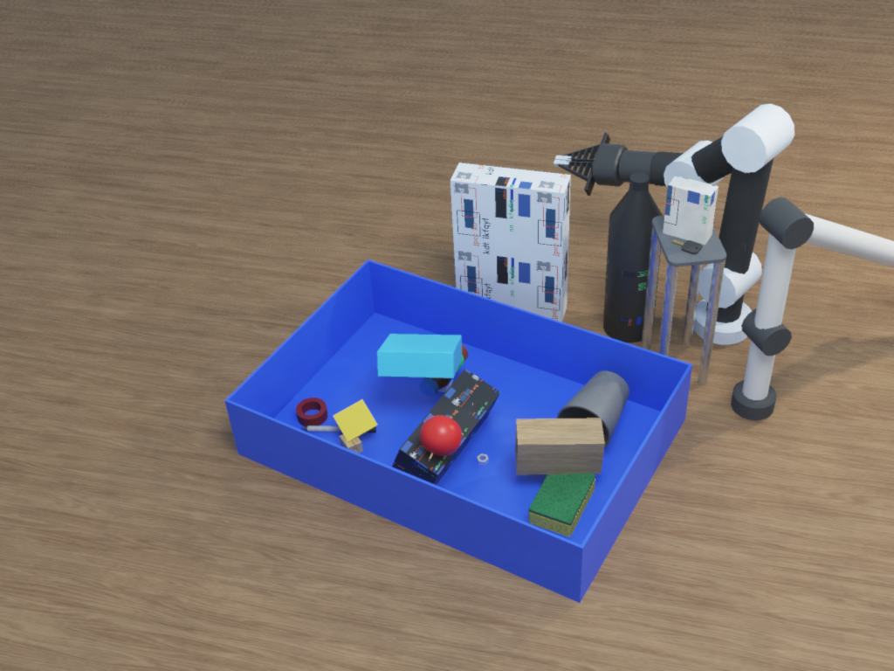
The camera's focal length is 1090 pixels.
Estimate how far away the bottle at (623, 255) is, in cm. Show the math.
True size ≈ 6.7 cm
Opposite edges: (607, 253), (648, 260)
Apparent size = √((648 - 607)² + (260 - 253)²) = 42 px
Depth = focal length × true size / apparent size = 1090 × 6.7 / 42 = 173.9 cm
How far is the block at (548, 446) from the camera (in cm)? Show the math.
True size ≈ 12.9 cm
Opposite edges: (515, 446), (603, 446)
Apparent size = 603 - 515 = 88 px
Depth = focal length × true size / apparent size = 1090 × 12.9 / 88 = 159.8 cm
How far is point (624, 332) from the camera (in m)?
1.891
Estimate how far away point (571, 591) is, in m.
1.498
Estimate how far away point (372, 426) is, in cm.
172.5
